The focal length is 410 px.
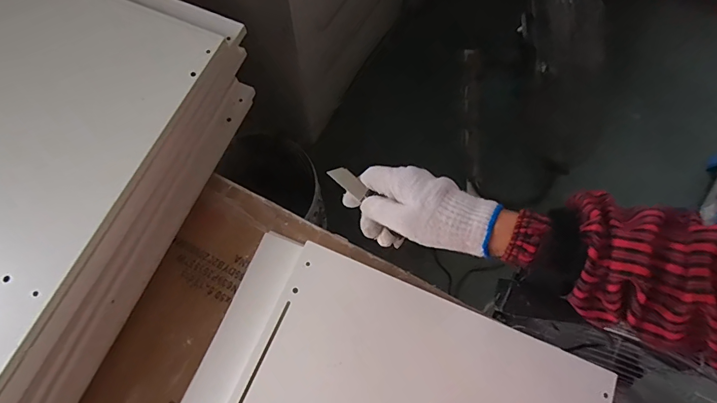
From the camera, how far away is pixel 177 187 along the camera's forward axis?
19.52 inches

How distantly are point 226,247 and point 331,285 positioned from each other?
0.465ft

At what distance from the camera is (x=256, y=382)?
0.417m

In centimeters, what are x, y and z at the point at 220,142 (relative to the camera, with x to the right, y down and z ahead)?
(-17.9, -7.7, 52.4)

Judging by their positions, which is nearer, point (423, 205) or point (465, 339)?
point (423, 205)

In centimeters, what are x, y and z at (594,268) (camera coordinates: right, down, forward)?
(17.9, 5.1, 31.2)

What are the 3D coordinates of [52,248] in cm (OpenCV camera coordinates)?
(-57.3, 8.8, 75.1)

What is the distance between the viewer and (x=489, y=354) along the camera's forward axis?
1.397 ft

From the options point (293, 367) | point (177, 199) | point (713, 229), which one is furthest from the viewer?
point (177, 199)

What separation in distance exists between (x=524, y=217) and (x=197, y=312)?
37.0 centimetres

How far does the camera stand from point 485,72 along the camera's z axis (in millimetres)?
1501

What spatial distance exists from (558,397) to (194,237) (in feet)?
1.436

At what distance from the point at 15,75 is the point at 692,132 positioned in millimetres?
1988

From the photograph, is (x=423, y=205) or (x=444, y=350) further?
(x=444, y=350)

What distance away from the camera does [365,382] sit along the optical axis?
0.434 metres

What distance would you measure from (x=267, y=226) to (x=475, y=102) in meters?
1.103

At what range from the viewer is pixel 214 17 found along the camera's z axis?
1.488 feet

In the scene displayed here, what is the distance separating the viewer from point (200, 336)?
464mm

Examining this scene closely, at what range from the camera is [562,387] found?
410 millimetres

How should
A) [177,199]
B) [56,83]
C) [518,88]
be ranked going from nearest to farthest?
[177,199]
[56,83]
[518,88]

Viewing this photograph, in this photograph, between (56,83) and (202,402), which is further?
(56,83)

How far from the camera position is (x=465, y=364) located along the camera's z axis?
430mm

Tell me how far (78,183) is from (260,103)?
0.396 m
